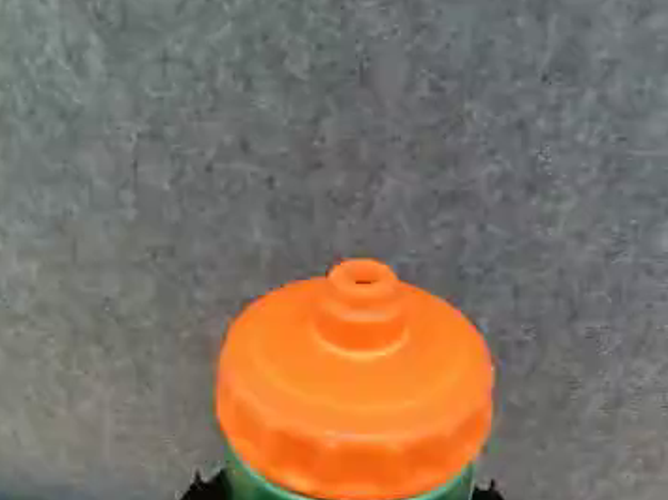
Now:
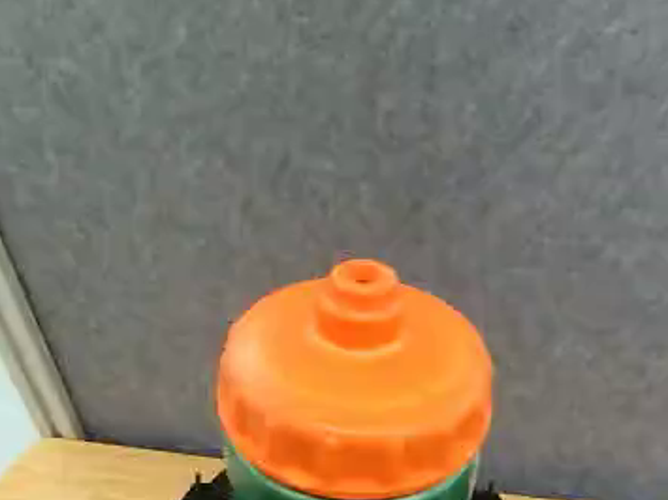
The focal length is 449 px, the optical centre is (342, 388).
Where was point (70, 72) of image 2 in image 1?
out of view
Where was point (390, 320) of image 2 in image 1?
moved
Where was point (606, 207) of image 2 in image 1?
out of view
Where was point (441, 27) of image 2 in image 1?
out of view
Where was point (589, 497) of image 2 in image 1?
out of view
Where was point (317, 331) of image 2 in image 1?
moved
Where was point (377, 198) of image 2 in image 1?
out of view
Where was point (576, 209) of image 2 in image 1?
out of view
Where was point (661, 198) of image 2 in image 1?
out of view
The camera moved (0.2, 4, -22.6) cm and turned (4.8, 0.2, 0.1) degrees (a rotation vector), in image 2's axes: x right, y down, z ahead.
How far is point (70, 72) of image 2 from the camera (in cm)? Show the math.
In image 1: out of view, so can't triangulate
Estimated depth ≈ 31.4 cm
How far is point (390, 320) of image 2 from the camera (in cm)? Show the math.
In image 1: it moved, so can't triangulate
Estimated depth ≈ 9.8 cm
